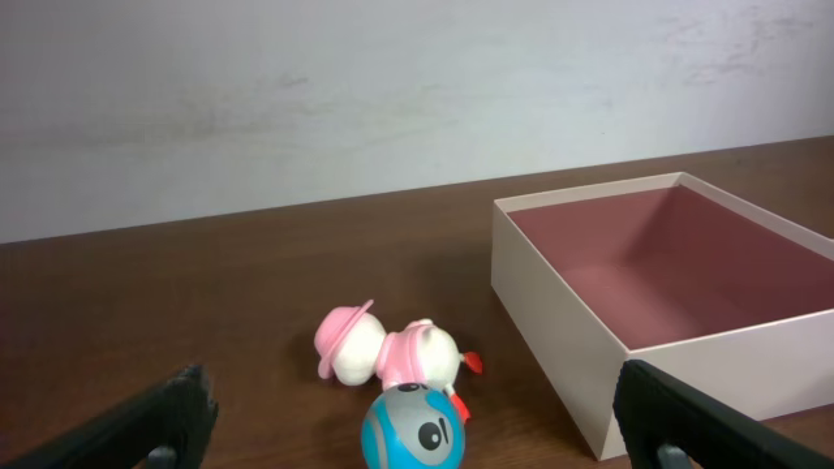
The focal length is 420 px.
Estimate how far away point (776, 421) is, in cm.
26.8
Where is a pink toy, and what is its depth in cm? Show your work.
Position in the image: (412, 356)
Edge pixels: (318, 330), (457, 371)
Span in the image = √((457 − 318)² + (371 − 330)²) = 145 px
True span ≈ 10.2 cm
Distance = focal length × true span ÷ span in the image = 420 × 10.2 ÷ 145 = 29.5 cm
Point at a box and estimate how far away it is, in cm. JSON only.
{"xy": [653, 272], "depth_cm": 41.3}
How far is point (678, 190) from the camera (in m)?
0.407
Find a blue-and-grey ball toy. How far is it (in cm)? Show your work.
Position in the image: (412, 425)
Edge pixels: (362, 426), (461, 426)
Span in the image = 461 − 362 = 99 px
True span ≈ 5.5 cm
Distance = focal length × true span ÷ span in the image = 420 × 5.5 ÷ 99 = 23.3 cm
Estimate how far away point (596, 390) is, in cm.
25.7
